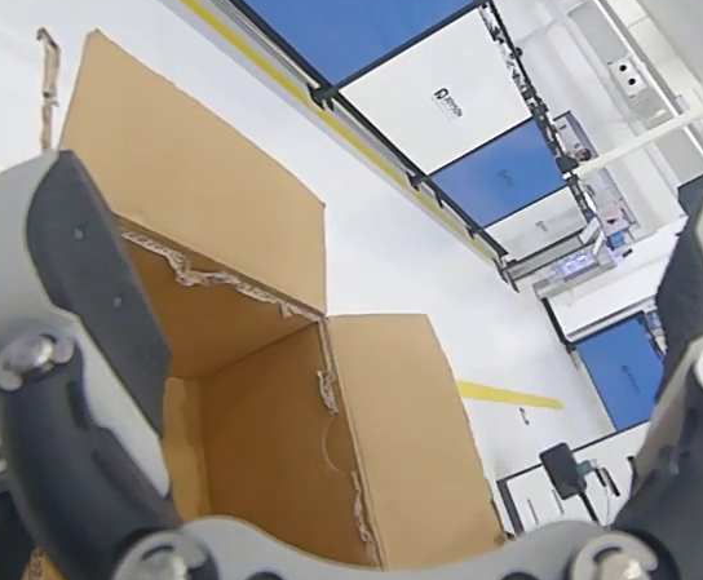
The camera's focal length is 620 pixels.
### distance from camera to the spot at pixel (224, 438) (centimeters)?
Around 60.7 centimeters.

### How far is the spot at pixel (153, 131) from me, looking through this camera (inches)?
Maybe 17.2 inches.

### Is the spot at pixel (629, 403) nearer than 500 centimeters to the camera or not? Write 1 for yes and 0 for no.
0

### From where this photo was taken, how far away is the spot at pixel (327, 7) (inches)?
108.9 inches or so.

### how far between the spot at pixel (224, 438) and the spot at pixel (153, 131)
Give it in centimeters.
The distance is about 30.1 centimeters.

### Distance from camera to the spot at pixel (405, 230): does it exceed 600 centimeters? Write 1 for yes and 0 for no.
0

